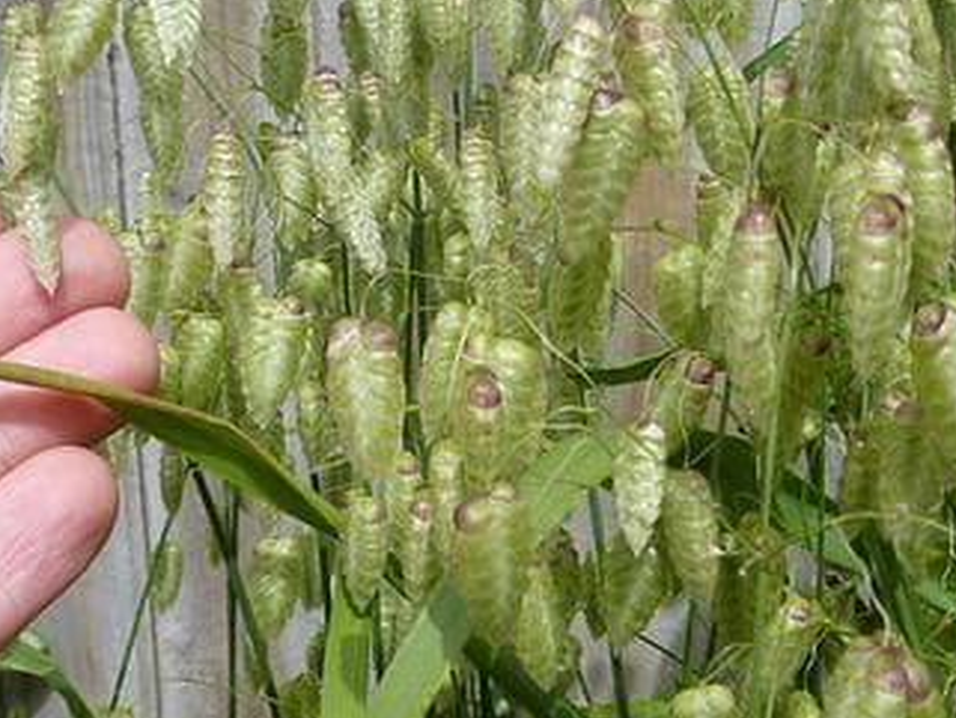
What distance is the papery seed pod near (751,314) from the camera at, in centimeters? 33.8 cm
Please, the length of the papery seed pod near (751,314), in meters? 0.027 m
